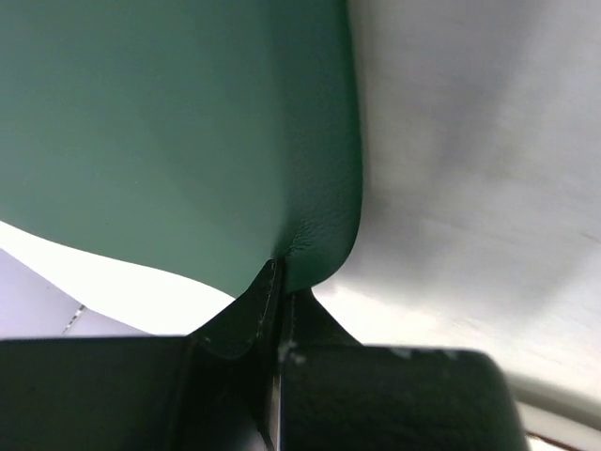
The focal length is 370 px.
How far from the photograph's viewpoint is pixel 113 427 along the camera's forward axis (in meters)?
0.029

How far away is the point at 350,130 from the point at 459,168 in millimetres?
24

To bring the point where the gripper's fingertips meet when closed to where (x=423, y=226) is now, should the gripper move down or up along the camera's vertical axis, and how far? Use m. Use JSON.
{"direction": "up", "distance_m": 0.018}

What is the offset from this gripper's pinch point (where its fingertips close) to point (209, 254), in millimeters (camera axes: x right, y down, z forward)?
(-36, -6, 20)

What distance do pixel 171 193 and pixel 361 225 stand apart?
0.237ft

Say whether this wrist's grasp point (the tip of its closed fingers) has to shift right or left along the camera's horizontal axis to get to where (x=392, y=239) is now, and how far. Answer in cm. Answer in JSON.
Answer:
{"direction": "right", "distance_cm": 3.2}

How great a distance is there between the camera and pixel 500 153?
7.0 cm

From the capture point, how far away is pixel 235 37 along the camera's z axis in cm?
7.2

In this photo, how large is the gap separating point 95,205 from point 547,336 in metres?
0.195

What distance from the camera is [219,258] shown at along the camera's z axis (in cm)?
16.9

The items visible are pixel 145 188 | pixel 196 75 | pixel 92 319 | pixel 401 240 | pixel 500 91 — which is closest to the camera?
pixel 500 91

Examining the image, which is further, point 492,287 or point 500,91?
point 492,287

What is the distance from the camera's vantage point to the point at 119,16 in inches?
3.11

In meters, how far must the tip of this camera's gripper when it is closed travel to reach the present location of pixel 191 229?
0.044

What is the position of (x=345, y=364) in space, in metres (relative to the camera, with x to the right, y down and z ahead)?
(0.004, 0.012, 0.032)

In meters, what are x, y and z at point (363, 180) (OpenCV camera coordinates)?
(0.016, -0.012, 0.092)

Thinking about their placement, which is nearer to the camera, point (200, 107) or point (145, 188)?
point (200, 107)

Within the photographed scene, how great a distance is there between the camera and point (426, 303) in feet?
0.431

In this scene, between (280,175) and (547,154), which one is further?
(280,175)

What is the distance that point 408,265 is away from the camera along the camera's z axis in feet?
0.376

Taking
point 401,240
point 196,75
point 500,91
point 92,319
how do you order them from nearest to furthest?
1. point 500,91
2. point 196,75
3. point 401,240
4. point 92,319

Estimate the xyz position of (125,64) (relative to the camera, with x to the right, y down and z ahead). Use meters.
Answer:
(-0.043, -0.041, 0.091)

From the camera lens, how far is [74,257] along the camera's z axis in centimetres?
29.6

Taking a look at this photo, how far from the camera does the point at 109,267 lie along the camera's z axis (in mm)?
280

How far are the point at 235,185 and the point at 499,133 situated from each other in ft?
0.243

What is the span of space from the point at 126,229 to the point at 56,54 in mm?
105
